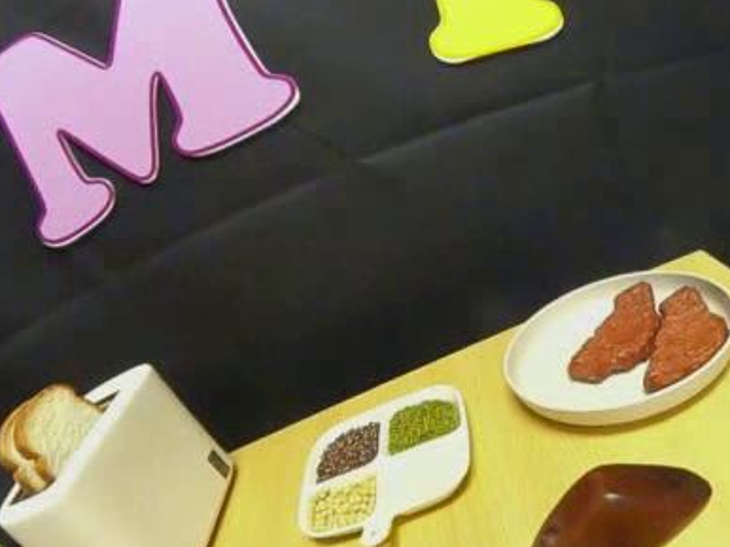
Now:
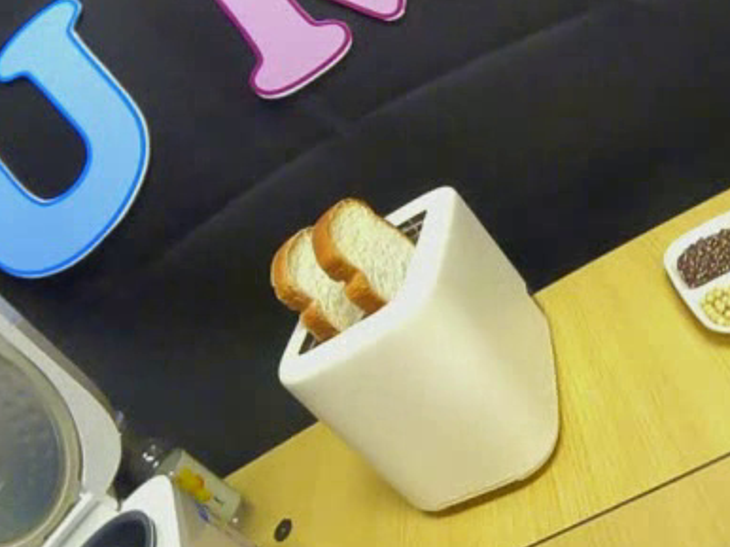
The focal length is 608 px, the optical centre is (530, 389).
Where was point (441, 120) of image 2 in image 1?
[188, 276]
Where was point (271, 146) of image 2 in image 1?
[56, 286]
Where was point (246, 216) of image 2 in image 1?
[36, 342]
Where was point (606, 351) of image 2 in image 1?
[246, 518]
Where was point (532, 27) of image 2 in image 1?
[264, 193]
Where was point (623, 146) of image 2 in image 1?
[340, 308]
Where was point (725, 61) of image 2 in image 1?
[453, 223]
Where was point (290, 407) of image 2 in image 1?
hidden
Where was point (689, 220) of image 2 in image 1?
[359, 404]
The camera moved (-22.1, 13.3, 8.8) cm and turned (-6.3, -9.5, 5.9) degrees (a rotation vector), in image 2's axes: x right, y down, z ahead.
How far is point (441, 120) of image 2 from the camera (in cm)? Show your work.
Same point in image 1: (188, 276)
Lens distortion: too large to triangulate
Depth by eye ≈ 55.4 cm
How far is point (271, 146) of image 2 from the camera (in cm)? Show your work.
Same point in image 1: (56, 286)
Lens distortion: too large to triangulate
Depth by eye ≈ 53.1 cm
